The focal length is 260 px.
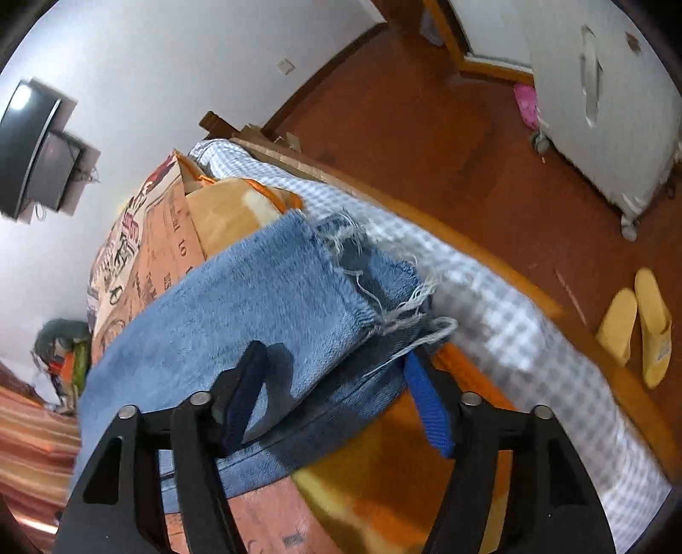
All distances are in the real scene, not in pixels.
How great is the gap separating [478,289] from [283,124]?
5.271ft

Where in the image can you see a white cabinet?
[597, 85]

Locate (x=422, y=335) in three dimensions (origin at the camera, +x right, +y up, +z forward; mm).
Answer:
(42, -25, 118)

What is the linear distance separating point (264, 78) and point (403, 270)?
1684mm

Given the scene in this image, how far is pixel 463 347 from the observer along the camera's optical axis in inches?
6.23

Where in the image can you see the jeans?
(239, 307)

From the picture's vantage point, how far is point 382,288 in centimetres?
12.6

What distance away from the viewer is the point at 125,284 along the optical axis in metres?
0.375

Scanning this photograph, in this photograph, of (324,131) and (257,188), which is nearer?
(257,188)

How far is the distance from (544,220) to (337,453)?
69.4 cm

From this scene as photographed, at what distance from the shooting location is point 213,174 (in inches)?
19.51

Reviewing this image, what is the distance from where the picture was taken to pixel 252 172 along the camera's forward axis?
41.6 cm

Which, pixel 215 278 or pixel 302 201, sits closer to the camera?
pixel 215 278

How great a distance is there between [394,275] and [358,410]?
0.067m

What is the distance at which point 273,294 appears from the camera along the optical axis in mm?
129

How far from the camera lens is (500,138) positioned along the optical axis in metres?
0.607

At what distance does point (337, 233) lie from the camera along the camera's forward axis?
0.140 m

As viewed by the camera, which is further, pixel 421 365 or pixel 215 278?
pixel 215 278

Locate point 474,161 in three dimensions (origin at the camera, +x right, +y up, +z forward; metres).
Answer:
(0.419, 0.365, 0.643)
